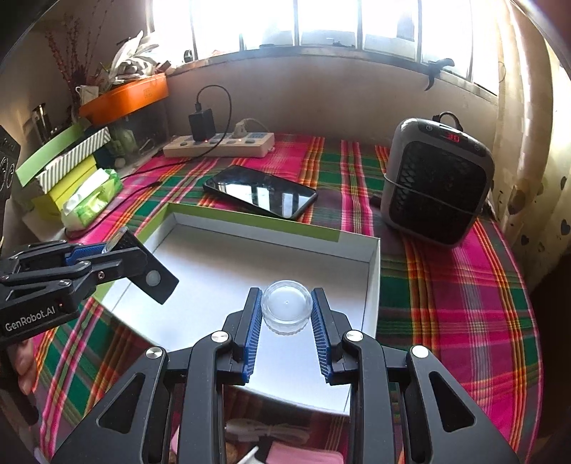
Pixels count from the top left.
* **depth of the checked cloth at 445,306:** 16.7 cm
* **which farther the white box at 200,228 vs the point at 379,72:** the point at 379,72
* **depth to the small grey heater at 437,182:** 17.1 cm
* **the point at 288,307 camera distance:** 11.0 cm
* **direct distance the small grey heater at 437,182–the white box at 200,228:** 26.7 cm
* **the point at 448,210 camera range:** 17.7 cm
* **est. distance the point at 443,161 to the checked cloth at 445,306:** 14.0 cm
* **distance from camera to the point at 126,104:** 33.8 cm
